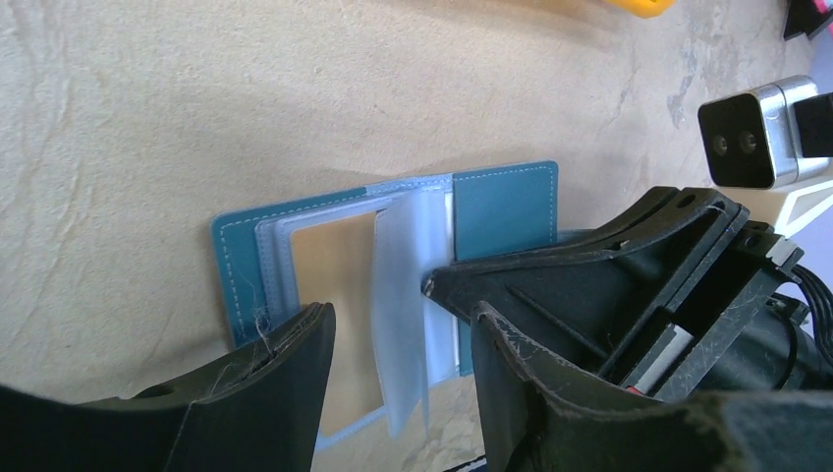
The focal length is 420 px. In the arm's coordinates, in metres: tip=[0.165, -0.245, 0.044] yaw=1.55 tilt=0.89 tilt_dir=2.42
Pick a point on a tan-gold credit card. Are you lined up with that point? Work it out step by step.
Tan-gold credit card: at (331, 245)
Going straight down, the gripper lands at: (352, 287)
Error right in the image ≈ -0.008 m
Error up in the image ≈ 0.019 m
Image right, in the arm's axes = (cos(yaw), sin(yaw)) = (cos(1.55), sin(1.55)) = (0.021, 1.000)
Image up, in the arm's axes = (-sin(yaw), cos(yaw)) = (-1.000, 0.021)
Move = error right × image right + error up × image up = -0.008 × (0.021, 1.000) + 0.019 × (-1.000, 0.021) = (-0.019, -0.008) m
Goal = tip + move = (0.165, -0.245) + (-0.019, -0.008) = (0.146, -0.253) m
Distance to move = √((-0.019)² + (-0.008)²) = 0.021 m
Lined up (within 0.02 m)? 0.021 ≥ 0.02, so no
